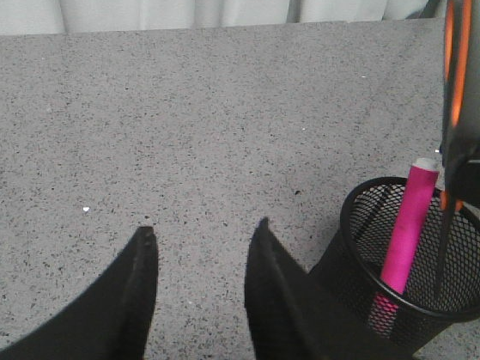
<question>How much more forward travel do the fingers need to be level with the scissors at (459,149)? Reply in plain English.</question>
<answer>Moving straight along its axis, the tool tip reaches the level of the scissors at (459,149) after 8.3 cm.</answer>
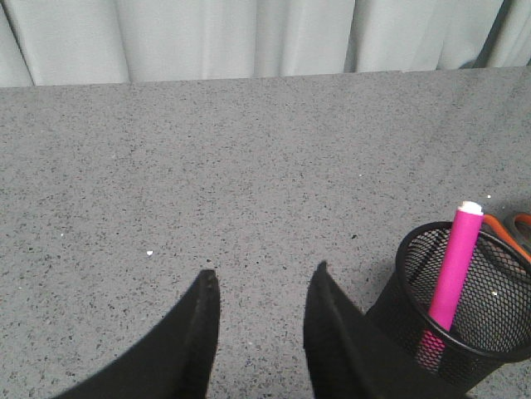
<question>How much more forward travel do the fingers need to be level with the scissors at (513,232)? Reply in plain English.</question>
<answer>Moving straight along its axis, the tool tip reaches the level of the scissors at (513,232) after 24.5 cm.</answer>
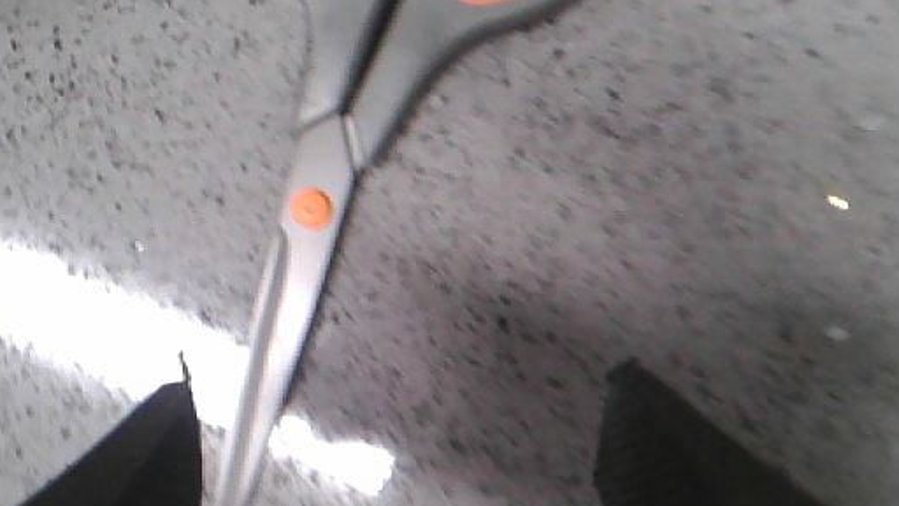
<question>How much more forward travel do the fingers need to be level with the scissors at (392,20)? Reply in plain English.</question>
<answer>Moving straight along its axis, the tool tip reaches the level of the scissors at (392,20) after 11.5 cm.</answer>
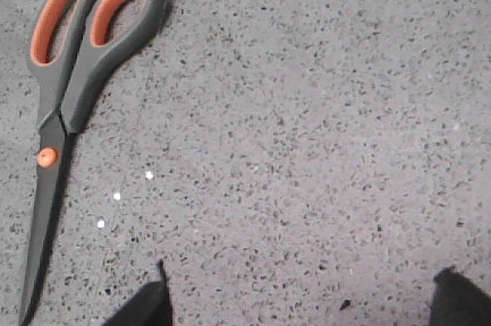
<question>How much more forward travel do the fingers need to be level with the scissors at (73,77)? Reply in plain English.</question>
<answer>Moving straight along its axis, the tool tip reaches the level of the scissors at (73,77) after 19.5 cm.</answer>
